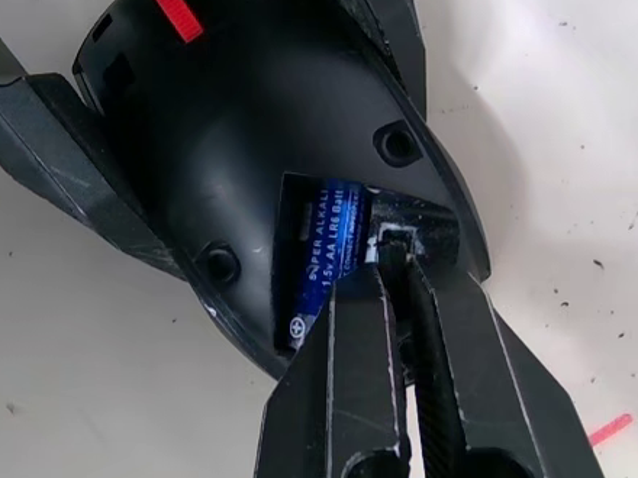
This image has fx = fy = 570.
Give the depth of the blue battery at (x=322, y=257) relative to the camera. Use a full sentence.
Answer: The z-distance from the camera to the blue battery at (x=322, y=257) is 12.1 centimetres.
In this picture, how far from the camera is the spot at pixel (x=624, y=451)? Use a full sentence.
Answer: The spot at pixel (x=624, y=451) lies at roughly 13.1 centimetres from the camera.
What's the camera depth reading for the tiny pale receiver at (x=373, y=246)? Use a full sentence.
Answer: The depth of the tiny pale receiver at (x=373, y=246) is 12.0 centimetres.
